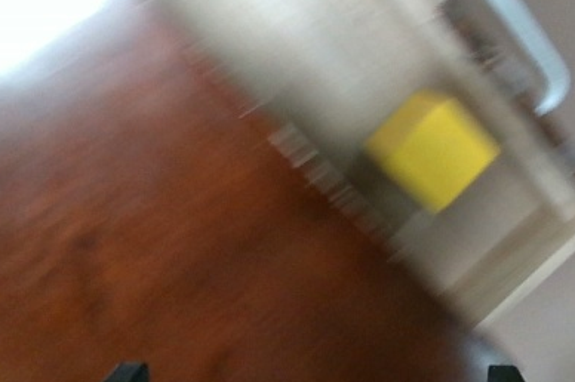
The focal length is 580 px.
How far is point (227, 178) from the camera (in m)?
0.268
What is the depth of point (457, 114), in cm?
32.9
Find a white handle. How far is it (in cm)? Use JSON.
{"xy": [507, 6], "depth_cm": 48.2}
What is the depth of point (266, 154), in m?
0.269
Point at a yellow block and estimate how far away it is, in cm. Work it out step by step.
Pixel: (431, 147)
Opposite edges: (396, 111), (469, 185)
Span in pixels = sqrt((469 - 396)^2 + (185 - 111)^2) = 104 px
Real span ≈ 6.5 cm
Distance from the camera = focal length * real span / span in pixels = 580 * 6.5 / 104 = 36.2 cm
